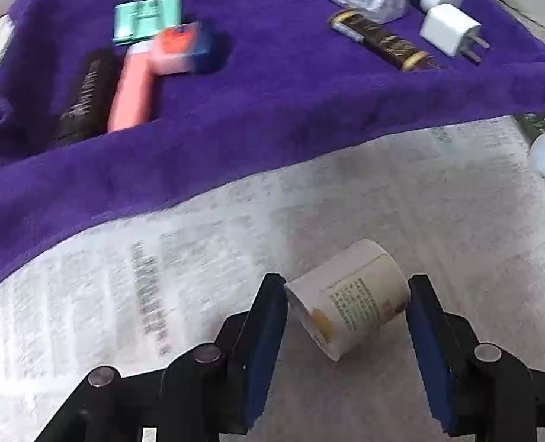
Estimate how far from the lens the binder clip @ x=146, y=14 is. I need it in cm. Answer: 19.3 cm or so.
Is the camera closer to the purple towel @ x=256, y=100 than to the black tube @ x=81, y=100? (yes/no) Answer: yes
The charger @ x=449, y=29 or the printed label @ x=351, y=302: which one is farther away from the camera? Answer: Farther: the charger
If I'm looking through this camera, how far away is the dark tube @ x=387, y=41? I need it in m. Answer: Depth: 0.192 m.
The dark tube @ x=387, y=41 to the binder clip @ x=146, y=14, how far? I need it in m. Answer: approx 0.153 m
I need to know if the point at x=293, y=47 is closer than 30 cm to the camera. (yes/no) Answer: yes
